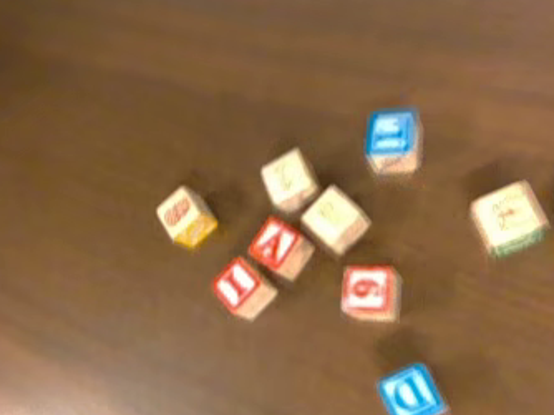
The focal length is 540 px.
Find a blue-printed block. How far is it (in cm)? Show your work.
Location: (417, 404)
Opposite edges: (387, 409), (434, 385)
Size in pixels = √((434 - 387)² + (409 - 385)²) = 53 px
True size ≈ 3.1 cm
Depth = focal length · true size / size in pixels = 540 · 3.1 / 53 = 31.6 cm
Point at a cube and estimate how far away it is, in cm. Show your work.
Location: (508, 213)
Opposite edges: (497, 192), (522, 247)
Size in pixels = √((522 - 497)² + (247 - 192)²) = 60 px
True size ≈ 3.7 cm
Depth = focal length · true size / size in pixels = 540 · 3.7 / 60 = 33.3 cm
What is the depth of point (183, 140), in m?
0.47
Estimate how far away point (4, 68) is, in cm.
59.9
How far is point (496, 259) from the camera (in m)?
0.34
